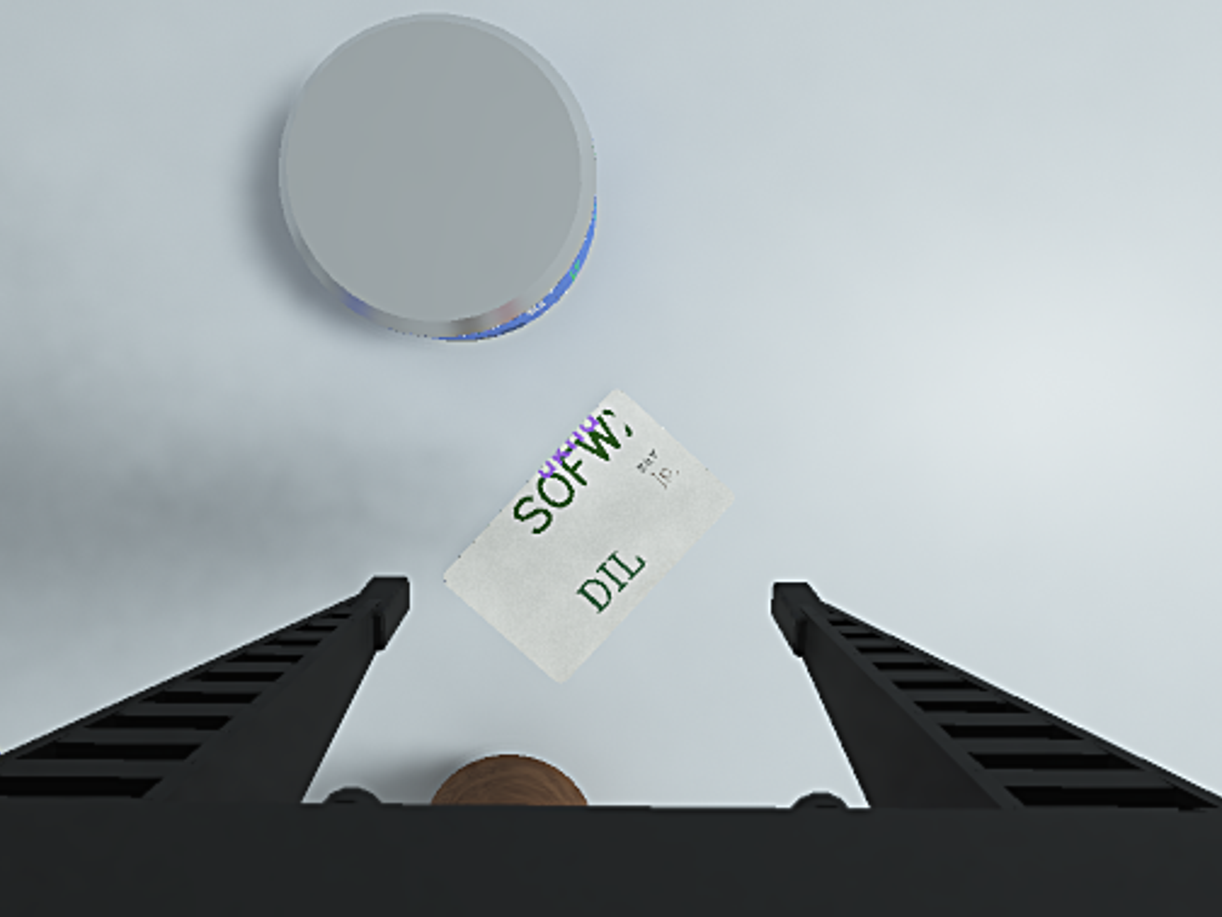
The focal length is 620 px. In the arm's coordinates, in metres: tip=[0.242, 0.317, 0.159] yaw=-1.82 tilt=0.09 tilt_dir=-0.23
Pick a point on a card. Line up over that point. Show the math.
Card: pixel (587, 537)
Where the gripper would land: (593, 497)
Error right in the image ≈ -0.002 m
Error up in the image ≈ -0.013 m
Image right, in the arm's axes = (cos(yaw), sin(yaw)) = (cos(-1.82), sin(-1.82)) = (-0.247, -0.969)
Image up, in the arm's axes = (-sin(yaw), cos(yaw)) = (0.969, -0.247)
Move = error right × image right + error up × image up = -0.002 × (-0.247, -0.969) + (-0.013) × (0.969, -0.247) = (-0.012, 0.005) m
Goal = tip + move = (0.242, 0.317) + (-0.012, 0.005) = (0.230, 0.322) m
Length of the move = √((-0.012)² + 0.005²) = 0.013 m
Lined up already (within 0.02 m)? 0.013 < 0.02, so yes
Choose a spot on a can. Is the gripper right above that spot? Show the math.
Can: pixel (440, 178)
Where the gripper would land: (593, 497)
Error right in the image ≈ -0.042 m
Error up in the image ≈ 0.092 m
Image right, in the arm's axes = (cos(yaw), sin(yaw)) = (cos(-1.82), sin(-1.82)) = (-0.247, -0.969)
Image up, in the arm's axes = (-sin(yaw), cos(yaw)) = (0.969, -0.247)
Move = error right × image right + error up × image up = -0.042 × (-0.247, -0.969) + 0.092 × (0.969, -0.247) = (0.100, 0.018) m
Goal = tip + move = (0.242, 0.317) + (0.100, 0.018) = (0.342, 0.335) m
Length of the move = √(0.100² + 0.018²) = 0.102 m
Lined up (within 0.02 m)? 0.102 ≥ 0.02, so no
